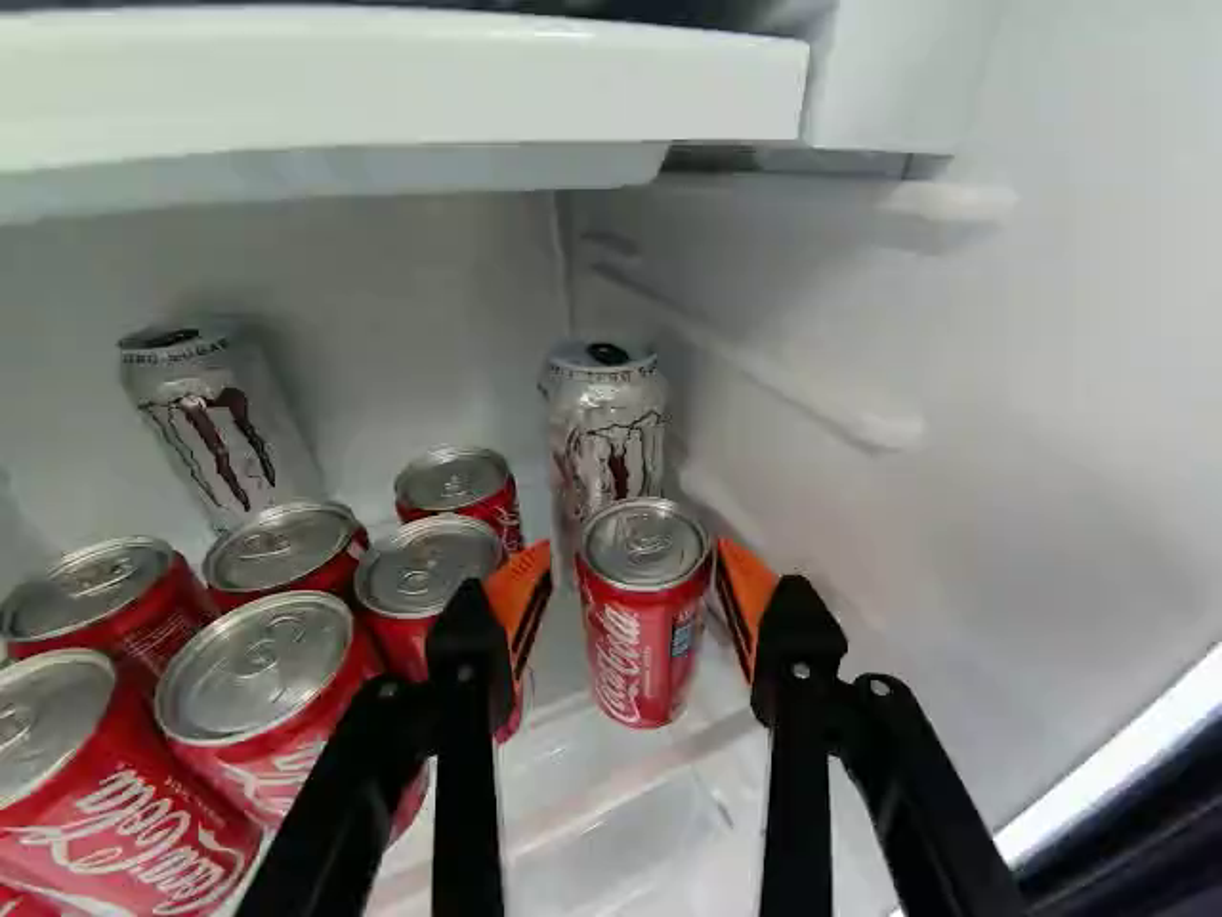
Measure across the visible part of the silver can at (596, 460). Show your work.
Real size ~ 5.7 cm
Endpoints: (551, 464), (663, 455)
Size in the image = sqrt((663 - 551)**2 + (464 - 455)**2) = 112 px
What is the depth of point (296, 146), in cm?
6.4
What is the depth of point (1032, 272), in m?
0.099
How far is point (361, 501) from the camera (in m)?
0.350
